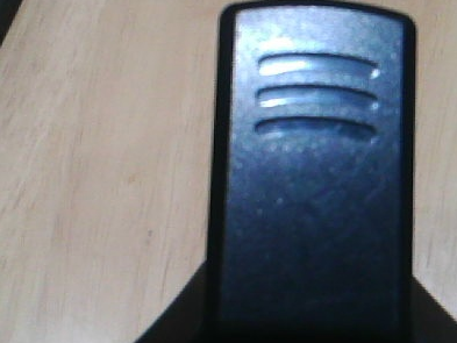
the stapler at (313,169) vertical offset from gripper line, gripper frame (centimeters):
4.1 up
